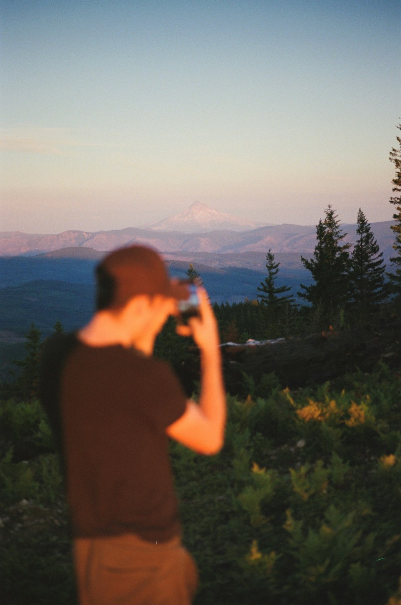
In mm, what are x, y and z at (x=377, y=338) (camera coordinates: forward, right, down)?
(9430, 3453, 709)

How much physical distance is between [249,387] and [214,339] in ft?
21.2

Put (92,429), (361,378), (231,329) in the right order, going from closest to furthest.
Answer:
(92,429)
(361,378)
(231,329)

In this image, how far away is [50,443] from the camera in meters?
6.68

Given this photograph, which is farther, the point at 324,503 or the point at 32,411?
the point at 32,411

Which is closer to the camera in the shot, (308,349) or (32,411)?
(32,411)

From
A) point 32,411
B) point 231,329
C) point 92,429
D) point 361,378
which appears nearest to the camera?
point 92,429

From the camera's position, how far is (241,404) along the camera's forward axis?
695 centimetres

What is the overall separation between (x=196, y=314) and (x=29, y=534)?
12.8 ft

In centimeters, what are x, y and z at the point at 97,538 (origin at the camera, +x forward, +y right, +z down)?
(187, -40, 91)

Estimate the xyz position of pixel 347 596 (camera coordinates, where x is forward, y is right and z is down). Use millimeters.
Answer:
(3695, 1123, 2253)

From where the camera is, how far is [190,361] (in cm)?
876

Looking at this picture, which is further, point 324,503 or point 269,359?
point 269,359

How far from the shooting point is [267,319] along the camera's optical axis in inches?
2397

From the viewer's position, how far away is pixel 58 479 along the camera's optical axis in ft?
18.1

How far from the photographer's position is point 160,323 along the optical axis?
2.01 m

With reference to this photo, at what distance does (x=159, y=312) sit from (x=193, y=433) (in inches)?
20.0

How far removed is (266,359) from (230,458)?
2.96 m

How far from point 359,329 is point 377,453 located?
399 centimetres

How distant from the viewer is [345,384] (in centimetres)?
873

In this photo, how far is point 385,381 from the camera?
828 cm

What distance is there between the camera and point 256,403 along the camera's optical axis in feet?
23.2

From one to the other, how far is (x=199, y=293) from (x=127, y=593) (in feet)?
4.11
